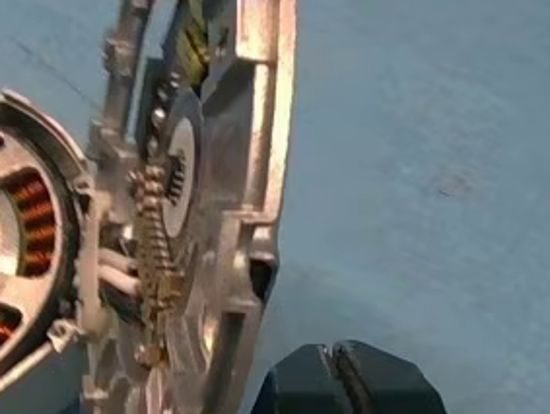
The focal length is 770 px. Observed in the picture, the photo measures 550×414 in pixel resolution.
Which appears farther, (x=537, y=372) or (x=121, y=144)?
(x=537, y=372)

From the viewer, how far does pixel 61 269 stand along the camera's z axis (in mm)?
155

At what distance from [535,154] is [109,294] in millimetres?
152

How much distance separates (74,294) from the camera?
0.155m

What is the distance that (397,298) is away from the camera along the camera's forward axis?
19.5cm

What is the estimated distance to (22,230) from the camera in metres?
0.161

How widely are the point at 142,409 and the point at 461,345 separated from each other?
0.348 feet

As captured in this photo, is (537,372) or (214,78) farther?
(537,372)

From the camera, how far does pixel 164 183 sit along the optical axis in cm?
12.6

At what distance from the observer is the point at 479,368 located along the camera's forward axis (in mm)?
186

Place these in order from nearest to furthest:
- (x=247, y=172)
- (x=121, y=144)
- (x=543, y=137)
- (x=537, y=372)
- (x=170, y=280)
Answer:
(x=247, y=172) → (x=170, y=280) → (x=121, y=144) → (x=537, y=372) → (x=543, y=137)

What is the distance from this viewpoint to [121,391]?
118 millimetres

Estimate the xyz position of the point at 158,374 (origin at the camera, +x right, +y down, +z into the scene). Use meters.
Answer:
(-0.016, 0.023, 0.103)

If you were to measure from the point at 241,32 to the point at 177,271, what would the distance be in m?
0.037

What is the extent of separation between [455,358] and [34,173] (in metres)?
0.109

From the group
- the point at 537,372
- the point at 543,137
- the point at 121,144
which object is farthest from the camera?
the point at 543,137

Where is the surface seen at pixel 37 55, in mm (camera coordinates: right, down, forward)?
(-75, -48, 245)

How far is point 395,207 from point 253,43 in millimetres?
138

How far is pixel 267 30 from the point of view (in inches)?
3.17

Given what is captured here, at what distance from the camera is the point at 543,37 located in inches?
10.34

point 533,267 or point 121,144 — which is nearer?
point 121,144

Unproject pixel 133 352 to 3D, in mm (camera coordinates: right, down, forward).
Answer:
(-22, 23, 117)

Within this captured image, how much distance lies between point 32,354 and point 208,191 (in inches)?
2.72
